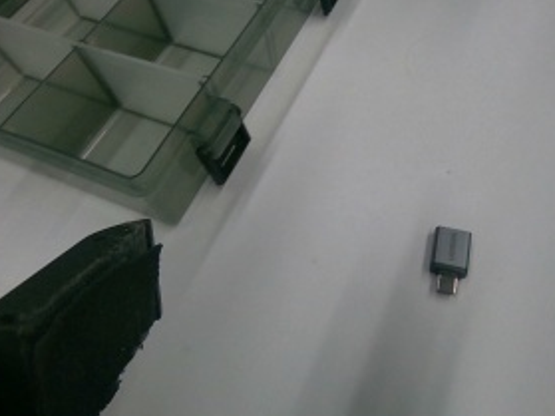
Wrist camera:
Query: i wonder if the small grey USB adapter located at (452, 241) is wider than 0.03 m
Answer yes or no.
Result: No
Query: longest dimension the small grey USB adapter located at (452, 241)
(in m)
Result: 0.025 m
